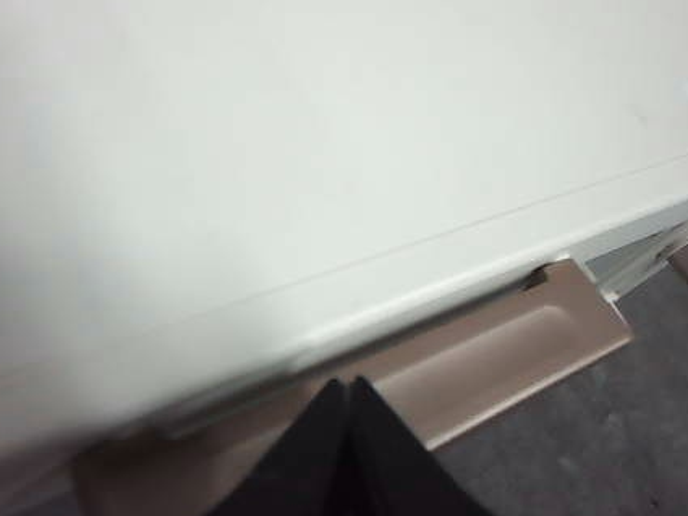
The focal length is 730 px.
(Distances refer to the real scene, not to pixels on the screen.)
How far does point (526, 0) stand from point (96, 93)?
0.480 feet

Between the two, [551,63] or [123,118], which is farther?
[551,63]

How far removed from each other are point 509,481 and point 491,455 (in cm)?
1.5

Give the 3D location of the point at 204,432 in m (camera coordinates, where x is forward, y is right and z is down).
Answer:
(0.140, -0.026, 0.033)

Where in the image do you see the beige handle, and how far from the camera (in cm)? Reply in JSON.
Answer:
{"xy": [499, 367], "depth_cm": 17.3}

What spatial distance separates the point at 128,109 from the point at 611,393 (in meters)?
0.369

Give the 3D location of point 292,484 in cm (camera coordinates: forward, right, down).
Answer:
(8.9, -0.6, 2.7)

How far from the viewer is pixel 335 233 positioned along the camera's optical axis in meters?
0.159

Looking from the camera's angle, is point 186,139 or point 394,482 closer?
point 394,482

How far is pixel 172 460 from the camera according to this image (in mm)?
135

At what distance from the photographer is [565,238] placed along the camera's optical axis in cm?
18.9

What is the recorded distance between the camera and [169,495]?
0.132 meters

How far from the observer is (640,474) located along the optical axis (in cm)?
41.9

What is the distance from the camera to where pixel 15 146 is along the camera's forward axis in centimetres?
14.4

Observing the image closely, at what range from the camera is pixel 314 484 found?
0.090 metres

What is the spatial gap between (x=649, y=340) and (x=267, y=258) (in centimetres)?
39.6

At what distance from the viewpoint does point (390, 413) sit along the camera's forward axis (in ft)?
0.346

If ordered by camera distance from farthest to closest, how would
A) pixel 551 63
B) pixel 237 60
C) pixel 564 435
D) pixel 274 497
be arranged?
pixel 564 435 → pixel 551 63 → pixel 237 60 → pixel 274 497
